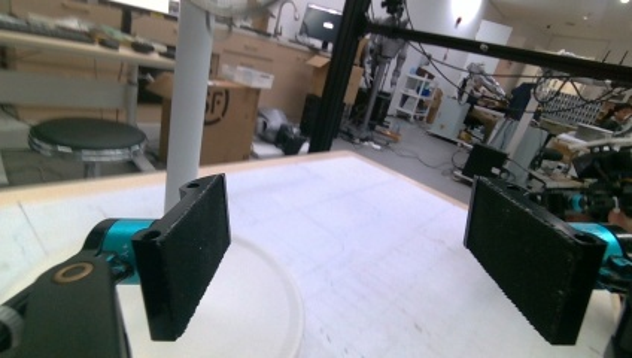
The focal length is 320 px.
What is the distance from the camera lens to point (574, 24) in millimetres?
4613

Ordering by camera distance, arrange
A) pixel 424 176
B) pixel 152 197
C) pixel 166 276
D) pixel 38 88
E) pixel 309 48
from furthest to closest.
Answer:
pixel 309 48
pixel 424 176
pixel 38 88
pixel 152 197
pixel 166 276

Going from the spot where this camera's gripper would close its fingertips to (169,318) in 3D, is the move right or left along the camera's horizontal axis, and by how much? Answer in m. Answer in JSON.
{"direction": "left", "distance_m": 0.041}

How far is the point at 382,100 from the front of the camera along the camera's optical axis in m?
4.11

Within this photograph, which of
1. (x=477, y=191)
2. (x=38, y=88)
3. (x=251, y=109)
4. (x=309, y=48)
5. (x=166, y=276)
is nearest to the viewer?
(x=166, y=276)

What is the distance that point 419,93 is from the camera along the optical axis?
198.99 inches

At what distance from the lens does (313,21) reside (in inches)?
145.99

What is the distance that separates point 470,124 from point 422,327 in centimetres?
516.9

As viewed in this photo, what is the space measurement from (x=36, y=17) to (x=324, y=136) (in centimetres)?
141.5

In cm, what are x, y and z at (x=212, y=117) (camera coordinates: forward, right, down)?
(181.3, -58.2, -34.7)

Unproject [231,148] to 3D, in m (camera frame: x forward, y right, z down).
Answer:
(2.049, -0.535, -0.193)

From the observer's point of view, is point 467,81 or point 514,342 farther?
point 467,81

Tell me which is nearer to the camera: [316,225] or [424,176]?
[316,225]

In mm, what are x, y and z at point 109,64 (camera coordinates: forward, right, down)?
(1705, -1098, -606)

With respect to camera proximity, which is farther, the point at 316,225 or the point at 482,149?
the point at 482,149

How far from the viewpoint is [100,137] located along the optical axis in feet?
3.33

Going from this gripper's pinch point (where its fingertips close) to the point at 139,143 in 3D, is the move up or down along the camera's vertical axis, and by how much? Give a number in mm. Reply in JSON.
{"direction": "up", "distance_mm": 123}

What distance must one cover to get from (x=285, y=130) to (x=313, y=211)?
7.218 ft

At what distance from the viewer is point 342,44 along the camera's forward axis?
4.523 ft

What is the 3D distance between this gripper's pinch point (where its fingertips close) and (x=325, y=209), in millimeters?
365

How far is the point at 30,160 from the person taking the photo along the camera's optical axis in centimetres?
159.7

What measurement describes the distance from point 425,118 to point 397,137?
1611 mm

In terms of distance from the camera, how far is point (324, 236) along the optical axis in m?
0.41

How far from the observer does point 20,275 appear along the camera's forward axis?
0.756 feet

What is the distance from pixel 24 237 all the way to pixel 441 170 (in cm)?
336.7

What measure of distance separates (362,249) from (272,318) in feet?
0.57

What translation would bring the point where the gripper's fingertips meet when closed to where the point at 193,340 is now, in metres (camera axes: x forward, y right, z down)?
(0.105, -0.093, 0.103)
